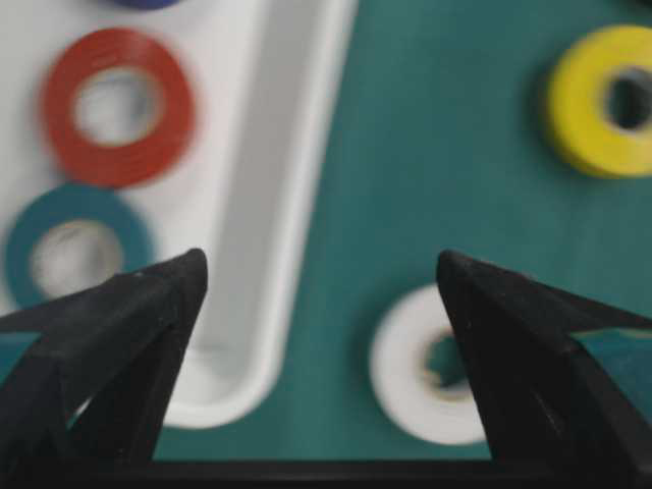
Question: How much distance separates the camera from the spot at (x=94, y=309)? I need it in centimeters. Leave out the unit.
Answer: 11.4

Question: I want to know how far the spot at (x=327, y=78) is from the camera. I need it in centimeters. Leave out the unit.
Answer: 29.8

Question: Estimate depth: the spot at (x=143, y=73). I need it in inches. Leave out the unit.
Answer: 12.2

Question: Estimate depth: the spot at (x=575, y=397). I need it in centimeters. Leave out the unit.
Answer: 9.8

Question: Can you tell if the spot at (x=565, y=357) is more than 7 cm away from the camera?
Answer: Yes

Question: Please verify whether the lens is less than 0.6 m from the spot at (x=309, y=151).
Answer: Yes

